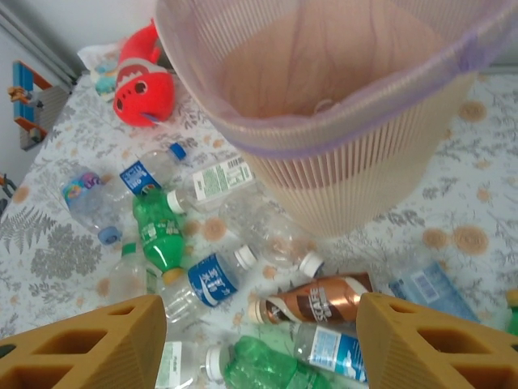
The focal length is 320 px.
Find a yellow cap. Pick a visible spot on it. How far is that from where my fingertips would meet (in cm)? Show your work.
Where the fingertips would meet: at (261, 310), depth ≈ 9.4 cm
Yellow cap: at (171, 275), depth ≈ 45.3 cm
Forward = object depth - fingertip depth = 45.3 - 9.4 = 35.9 cm
Right of the fingertips ≈ -12.6 cm
Down from the fingertips ≈ 8.1 cm
Total distance = sqrt(forward^2 + right^2 + down^2) = sqrt(35.9^2 + (-12.6)^2 + 8.1^2) = 38.9 cm
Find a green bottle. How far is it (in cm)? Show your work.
Location: (159, 224)
Edges: (140, 237), (181, 226)
Size in the image = sqrt((181 - 140)^2 + (237 - 226)^2) = 42 px
Physical size ≈ 6.1 cm
Depth = focal length * physical size / size in the image = 320 * 6.1 / 42 = 46.5 cm
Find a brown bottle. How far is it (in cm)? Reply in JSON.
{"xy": [329, 299], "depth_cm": 36.8}
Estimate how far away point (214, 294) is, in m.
0.42
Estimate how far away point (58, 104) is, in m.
0.83
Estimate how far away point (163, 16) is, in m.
0.27
